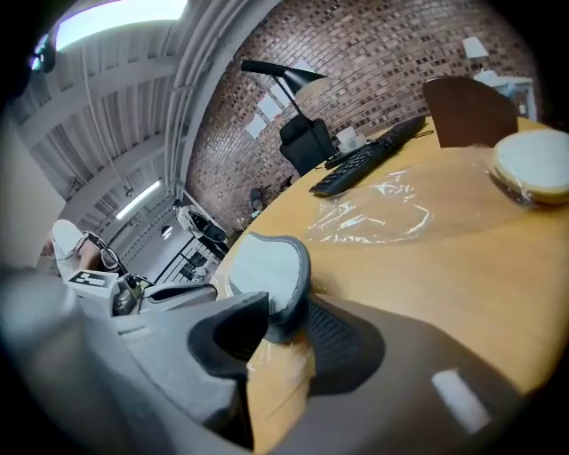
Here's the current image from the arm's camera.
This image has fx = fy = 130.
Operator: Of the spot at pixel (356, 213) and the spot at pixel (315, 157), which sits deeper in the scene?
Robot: the spot at pixel (315, 157)
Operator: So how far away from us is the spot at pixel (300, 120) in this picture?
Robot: 1032 millimeters
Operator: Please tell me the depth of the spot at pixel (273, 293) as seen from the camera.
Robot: 102 millimeters
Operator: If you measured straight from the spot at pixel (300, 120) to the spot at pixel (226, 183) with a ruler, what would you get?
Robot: 2175 millimeters
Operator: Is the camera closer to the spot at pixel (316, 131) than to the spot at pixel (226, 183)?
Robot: yes
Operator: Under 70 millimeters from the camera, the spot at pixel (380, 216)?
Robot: no
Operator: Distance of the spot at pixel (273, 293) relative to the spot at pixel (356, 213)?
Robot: 164 millimeters
